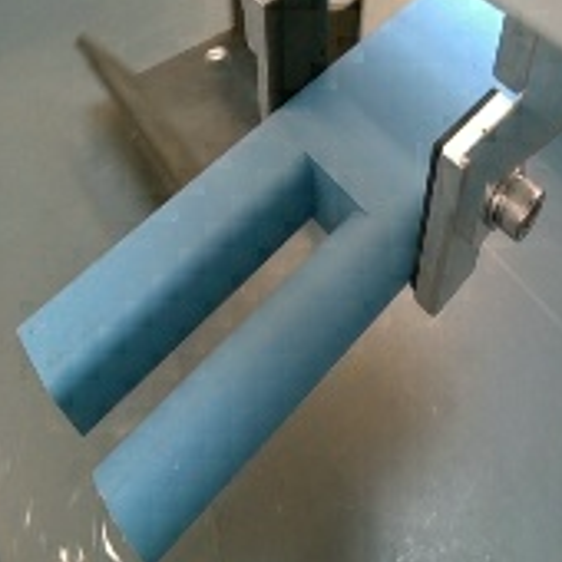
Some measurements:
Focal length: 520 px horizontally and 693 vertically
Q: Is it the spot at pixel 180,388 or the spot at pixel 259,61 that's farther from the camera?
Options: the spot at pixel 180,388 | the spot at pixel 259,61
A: the spot at pixel 259,61
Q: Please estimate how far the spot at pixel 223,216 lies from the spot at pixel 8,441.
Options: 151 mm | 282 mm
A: 151 mm
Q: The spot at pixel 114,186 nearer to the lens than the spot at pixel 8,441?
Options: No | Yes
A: No
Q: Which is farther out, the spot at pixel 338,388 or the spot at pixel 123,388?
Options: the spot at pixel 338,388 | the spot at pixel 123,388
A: the spot at pixel 338,388
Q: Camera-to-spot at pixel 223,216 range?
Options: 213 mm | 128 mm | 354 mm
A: 128 mm
